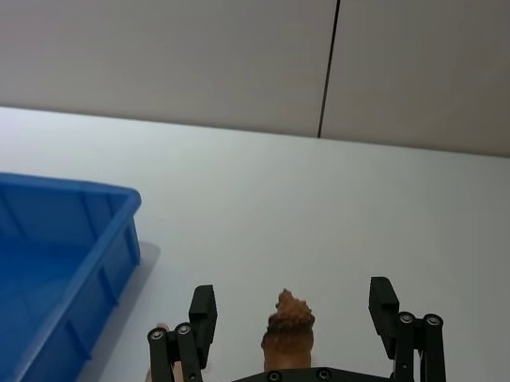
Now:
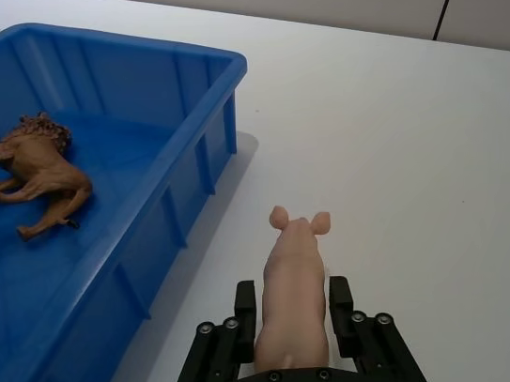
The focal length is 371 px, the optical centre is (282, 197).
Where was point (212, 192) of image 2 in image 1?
[116, 304]
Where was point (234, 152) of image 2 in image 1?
[137, 263]
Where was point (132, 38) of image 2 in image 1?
[45, 179]
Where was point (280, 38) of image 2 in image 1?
[187, 145]
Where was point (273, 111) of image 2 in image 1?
[176, 218]
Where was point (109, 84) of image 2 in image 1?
[25, 214]
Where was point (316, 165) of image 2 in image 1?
[209, 267]
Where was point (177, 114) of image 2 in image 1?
[87, 235]
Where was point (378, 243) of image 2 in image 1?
[253, 333]
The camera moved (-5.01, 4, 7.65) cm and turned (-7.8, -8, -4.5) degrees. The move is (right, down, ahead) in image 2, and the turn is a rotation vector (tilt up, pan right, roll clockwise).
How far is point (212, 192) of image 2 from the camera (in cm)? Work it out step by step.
In image 1: (116, 304)
Lens distortion: small
Corrected for the turn = (116, 304) rotated by (7.8, 8, 4.5) degrees = (173, 237)
Disparity in y = 237 - 192 = 45 px
Pixels from centre = 237 - 197 = 40 px
Depth = (focal length * move down - pixels from centre * move ahead) / disparity = (371 * 4 - 40 * 7.65) / 45 = (1484 - 306) / 45 = 1178 / 45 = 26.2 cm
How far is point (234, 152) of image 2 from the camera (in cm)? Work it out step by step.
In image 1: (137, 263)
Lens distortion: small
Corrected for the turn = (137, 263) rotated by (7.8, 8, 4.5) degrees = (193, 201)
Disparity in y = 201 - 152 = 49 px
Pixels from centre = 201 - 197 = 4 px
Depth = (focal length * move down - pixels from centre * move ahead) / disparity = (371 * 4 - 4 * 7.65) / 49 = (1484 - 30.6) / 49 = 1453.4 / 49 = 29.7 cm
